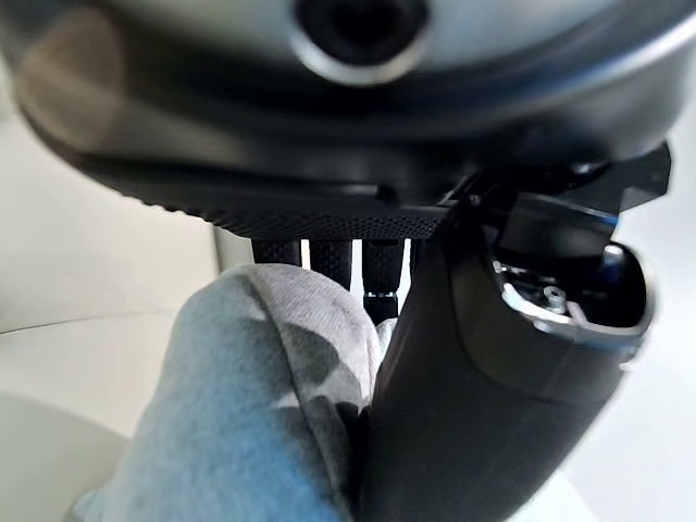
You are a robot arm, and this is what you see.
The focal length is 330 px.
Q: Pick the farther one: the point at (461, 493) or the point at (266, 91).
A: the point at (461, 493)
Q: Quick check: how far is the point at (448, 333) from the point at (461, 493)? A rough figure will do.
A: 4cm
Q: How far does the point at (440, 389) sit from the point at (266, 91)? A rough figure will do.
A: 6cm
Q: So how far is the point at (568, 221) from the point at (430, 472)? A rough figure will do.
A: 5cm
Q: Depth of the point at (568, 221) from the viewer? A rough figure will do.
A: 5cm
